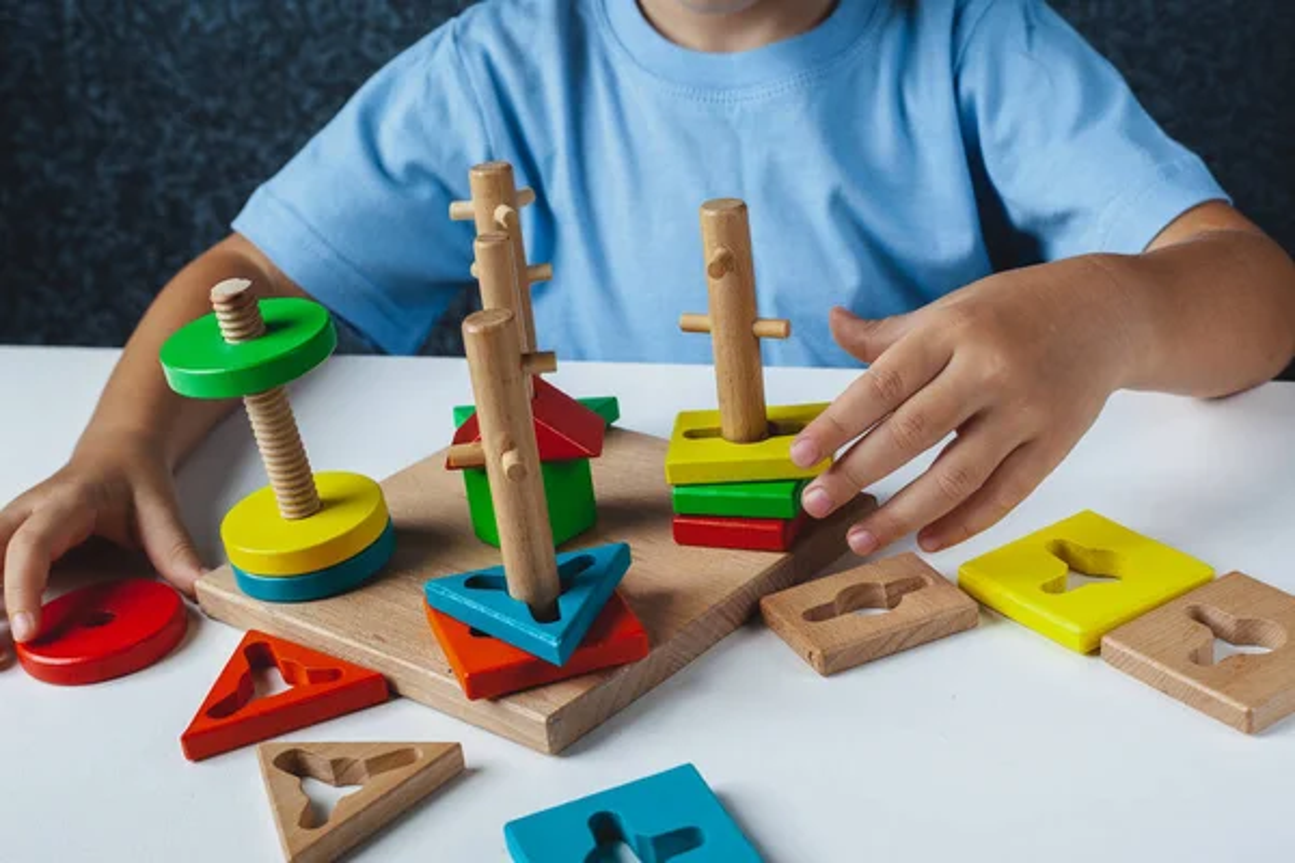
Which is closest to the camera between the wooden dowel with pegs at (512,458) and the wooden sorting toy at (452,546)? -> The wooden dowel with pegs
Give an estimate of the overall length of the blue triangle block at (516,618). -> Around 6.0cm
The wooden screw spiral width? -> Around 1.3cm
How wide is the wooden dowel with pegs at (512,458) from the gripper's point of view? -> Around 1.6cm
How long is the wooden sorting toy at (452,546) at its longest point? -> Around 21.2cm
